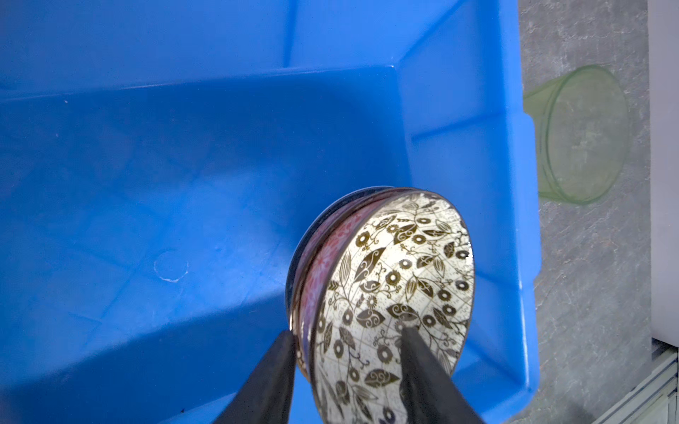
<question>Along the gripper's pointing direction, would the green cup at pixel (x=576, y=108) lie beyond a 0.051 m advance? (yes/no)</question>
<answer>Yes</answer>
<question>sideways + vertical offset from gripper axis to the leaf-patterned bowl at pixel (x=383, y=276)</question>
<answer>Right by 0.028 m; down by 0.023 m</answer>
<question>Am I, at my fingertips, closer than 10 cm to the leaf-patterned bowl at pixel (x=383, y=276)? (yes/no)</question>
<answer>Yes</answer>
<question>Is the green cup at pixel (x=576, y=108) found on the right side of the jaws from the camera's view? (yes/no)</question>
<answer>Yes</answer>
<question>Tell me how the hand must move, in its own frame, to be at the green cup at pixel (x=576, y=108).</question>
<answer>Right by 0.146 m; up by 0.073 m; forward by 0.095 m</answer>
